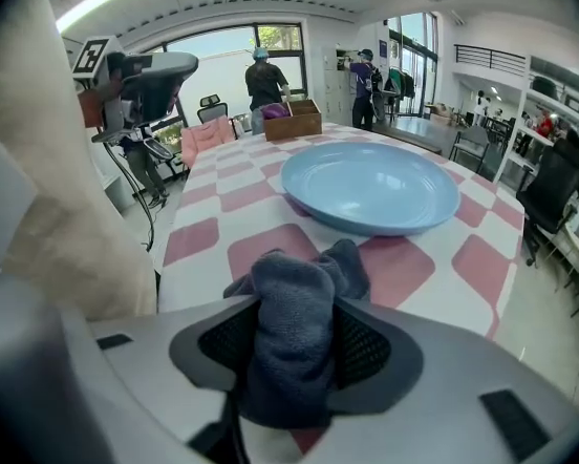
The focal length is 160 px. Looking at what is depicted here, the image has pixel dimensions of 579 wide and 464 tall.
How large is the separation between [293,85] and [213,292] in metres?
3.945

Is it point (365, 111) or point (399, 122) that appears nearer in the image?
point (365, 111)

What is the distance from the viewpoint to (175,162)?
2220 mm

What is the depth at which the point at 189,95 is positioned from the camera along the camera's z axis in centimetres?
204.2

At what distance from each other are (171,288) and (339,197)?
22.3 cm

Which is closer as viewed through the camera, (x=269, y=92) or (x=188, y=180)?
(x=188, y=180)

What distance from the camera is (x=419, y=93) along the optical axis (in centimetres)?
334.1

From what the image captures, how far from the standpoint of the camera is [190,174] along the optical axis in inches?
14.74

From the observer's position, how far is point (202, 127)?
1716 mm

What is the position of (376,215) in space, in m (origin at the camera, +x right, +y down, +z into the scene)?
(0.101, -0.018, 0.169)

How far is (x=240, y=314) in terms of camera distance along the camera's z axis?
7.5 centimetres

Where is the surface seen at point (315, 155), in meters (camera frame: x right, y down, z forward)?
(0.047, -0.142, 0.274)

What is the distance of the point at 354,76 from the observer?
2140mm

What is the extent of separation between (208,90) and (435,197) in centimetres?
365.0

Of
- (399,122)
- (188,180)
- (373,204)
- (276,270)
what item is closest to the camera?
(276,270)

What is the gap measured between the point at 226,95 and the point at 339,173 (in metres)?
3.459

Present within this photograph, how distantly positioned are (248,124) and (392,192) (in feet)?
11.451

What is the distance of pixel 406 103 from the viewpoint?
3.428m

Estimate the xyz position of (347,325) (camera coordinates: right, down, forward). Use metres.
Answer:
(0.030, 0.050, 0.075)

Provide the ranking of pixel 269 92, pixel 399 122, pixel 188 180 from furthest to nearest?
pixel 399 122, pixel 269 92, pixel 188 180

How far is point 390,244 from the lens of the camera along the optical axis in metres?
0.142

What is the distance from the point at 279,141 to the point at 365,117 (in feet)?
8.799

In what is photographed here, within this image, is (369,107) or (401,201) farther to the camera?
(369,107)
